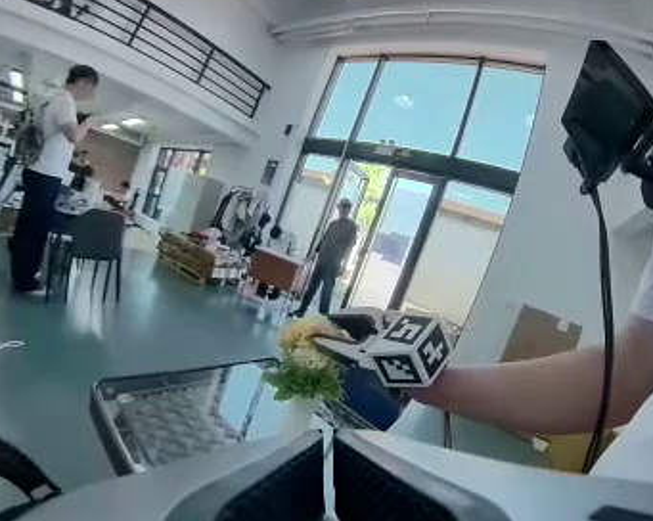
Input: Which object has the greater depth, point 94,315 or point 159,209?
Output: point 159,209
Input: From this vantage point, how far off is the flowers at 307,359?
Output: 0.44 meters
Input: What distance separates point 339,165 from the camera?
Output: 4.53 meters
Input: Tell me the distance from the viewpoint to point 569,165.
Output: 2.65 meters
Input: How far off is point 351,115 from whoever took this picture?
Output: 4.63 meters
Input: Tell me which of point 516,246 and point 429,420 sits nearer to the lens.
Output: point 429,420
